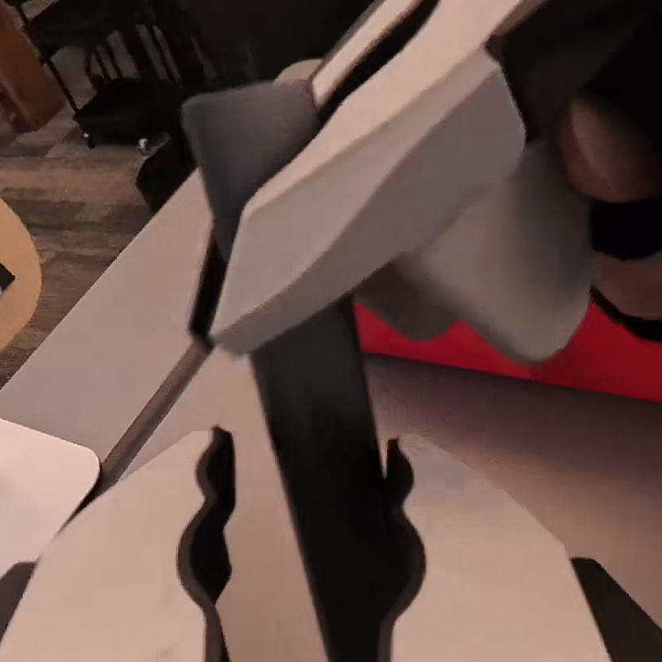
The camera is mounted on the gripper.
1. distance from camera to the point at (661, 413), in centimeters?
37.5 cm
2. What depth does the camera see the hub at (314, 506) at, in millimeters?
120 mm
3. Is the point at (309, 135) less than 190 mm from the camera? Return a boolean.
True
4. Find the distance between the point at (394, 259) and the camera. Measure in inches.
4.3 in
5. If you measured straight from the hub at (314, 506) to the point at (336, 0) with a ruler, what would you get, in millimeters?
1162 mm
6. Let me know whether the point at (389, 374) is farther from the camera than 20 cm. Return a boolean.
True
